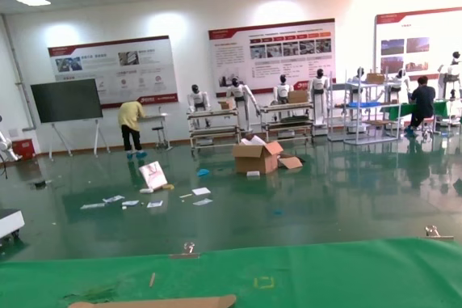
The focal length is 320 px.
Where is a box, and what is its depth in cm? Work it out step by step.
Location: (252, 158)
Opposite edges: (235, 160), (277, 157)
Span in pixels = √((277 − 235)² + (160 − 157)²) = 42 px
Physical span ≈ 63.3 cm
Depth = focal length × physical span / span in pixels = 320 × 63.3 / 42 = 482.3 cm
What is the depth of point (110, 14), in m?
5.808
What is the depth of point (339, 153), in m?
5.736
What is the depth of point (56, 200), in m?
4.194
